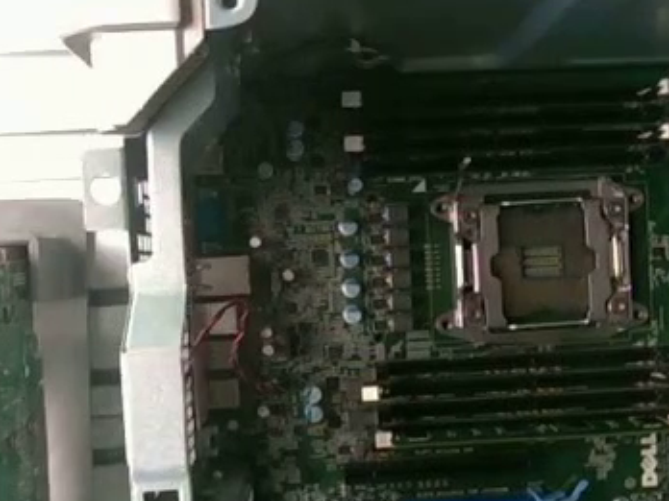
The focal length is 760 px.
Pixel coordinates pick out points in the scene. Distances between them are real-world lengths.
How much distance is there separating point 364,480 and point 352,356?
59mm

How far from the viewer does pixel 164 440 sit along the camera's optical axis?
0.206 metres

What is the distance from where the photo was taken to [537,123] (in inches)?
14.25

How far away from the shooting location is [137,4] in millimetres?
209

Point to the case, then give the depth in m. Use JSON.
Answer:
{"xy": [158, 304], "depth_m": 0.218}

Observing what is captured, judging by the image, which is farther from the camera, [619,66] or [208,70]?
[619,66]

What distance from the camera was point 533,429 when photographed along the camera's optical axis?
14.07 inches

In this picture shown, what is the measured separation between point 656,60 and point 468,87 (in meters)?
0.089

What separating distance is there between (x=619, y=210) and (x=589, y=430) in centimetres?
10.7

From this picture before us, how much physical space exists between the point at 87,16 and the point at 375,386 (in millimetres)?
200

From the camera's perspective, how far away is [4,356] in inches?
12.02

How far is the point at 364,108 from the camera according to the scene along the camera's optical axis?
0.352 m

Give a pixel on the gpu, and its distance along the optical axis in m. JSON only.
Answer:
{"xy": [10, 440], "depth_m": 0.308}

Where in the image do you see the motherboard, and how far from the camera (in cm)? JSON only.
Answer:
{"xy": [352, 248], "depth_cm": 35.8}

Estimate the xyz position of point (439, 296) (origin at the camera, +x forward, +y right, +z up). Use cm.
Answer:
(36.0, 5.0, -2.2)

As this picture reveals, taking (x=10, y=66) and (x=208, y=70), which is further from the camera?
(x=10, y=66)

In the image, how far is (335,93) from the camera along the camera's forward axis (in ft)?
1.156

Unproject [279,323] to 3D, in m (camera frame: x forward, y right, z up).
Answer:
(0.355, -0.026, -0.035)

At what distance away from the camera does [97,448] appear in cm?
37.1
